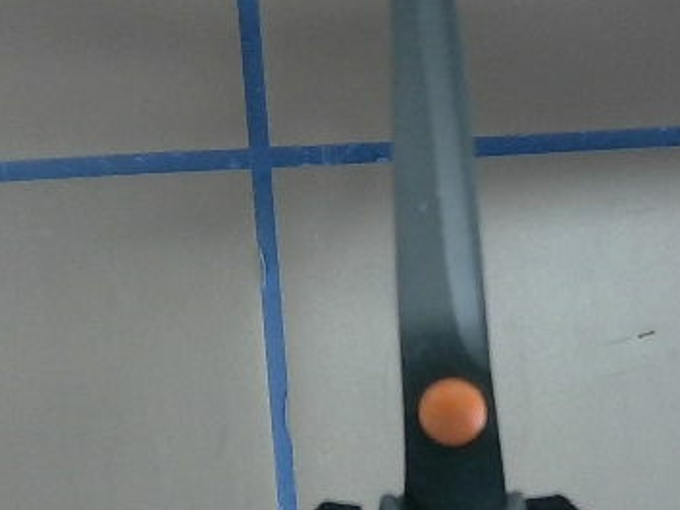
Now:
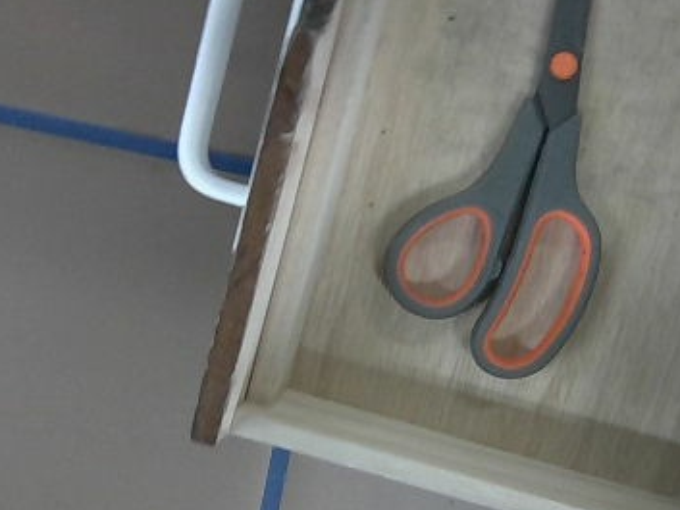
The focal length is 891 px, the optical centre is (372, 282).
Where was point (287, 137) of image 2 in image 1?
out of view
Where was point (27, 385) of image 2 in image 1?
out of view
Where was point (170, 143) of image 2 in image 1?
out of view
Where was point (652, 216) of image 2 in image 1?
out of view
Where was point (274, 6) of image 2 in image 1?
out of view
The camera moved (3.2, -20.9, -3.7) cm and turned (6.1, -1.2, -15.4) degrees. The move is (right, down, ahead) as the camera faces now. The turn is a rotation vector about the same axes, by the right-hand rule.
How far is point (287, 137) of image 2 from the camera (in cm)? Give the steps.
Same point in image 1: out of view, so can't triangulate
Depth ≈ 28.3 cm
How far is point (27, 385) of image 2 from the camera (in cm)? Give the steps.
Same point in image 1: out of view, so can't triangulate
Depth ≈ 46.8 cm
